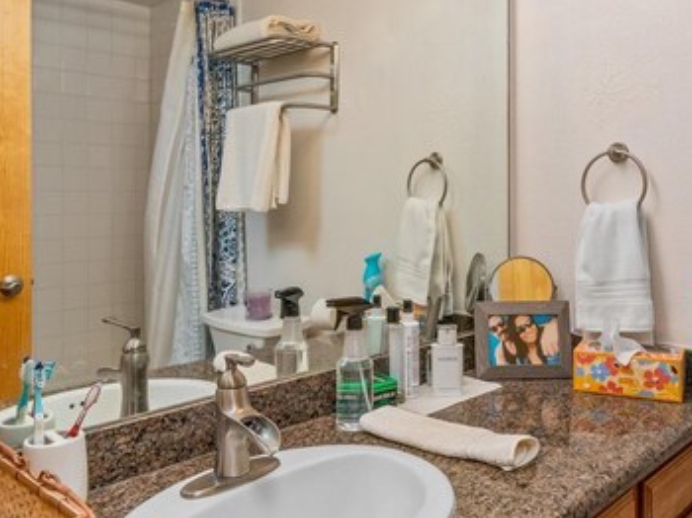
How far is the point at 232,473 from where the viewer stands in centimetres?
106

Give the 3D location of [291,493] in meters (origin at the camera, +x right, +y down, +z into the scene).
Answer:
(-0.08, 0.36, 1.09)

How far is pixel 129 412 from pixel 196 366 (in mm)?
136

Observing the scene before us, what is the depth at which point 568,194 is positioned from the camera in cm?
167

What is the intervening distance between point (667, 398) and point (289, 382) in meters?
0.78

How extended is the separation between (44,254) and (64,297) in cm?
7

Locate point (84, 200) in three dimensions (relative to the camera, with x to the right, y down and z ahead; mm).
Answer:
(-407, -96, 1108)

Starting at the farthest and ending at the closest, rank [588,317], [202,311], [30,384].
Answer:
[588,317]
[202,311]
[30,384]

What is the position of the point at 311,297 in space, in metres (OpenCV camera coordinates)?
(-0.07, 0.08, 1.47)

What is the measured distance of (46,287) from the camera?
1.09m

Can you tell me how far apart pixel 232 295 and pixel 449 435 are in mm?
487

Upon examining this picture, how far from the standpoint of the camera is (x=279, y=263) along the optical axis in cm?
142

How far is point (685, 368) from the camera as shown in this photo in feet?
4.56

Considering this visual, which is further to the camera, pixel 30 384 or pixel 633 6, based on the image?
pixel 633 6

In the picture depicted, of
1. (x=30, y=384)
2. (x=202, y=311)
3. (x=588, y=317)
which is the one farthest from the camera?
(x=588, y=317)

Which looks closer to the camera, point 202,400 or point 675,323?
point 202,400

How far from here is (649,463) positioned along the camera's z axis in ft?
3.67

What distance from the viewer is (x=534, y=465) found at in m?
1.08

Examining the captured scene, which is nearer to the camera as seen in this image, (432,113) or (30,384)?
(30,384)

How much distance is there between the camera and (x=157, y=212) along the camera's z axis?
119 cm

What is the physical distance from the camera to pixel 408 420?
123 cm

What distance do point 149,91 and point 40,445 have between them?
0.57 meters

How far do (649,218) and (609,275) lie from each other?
0.17 meters
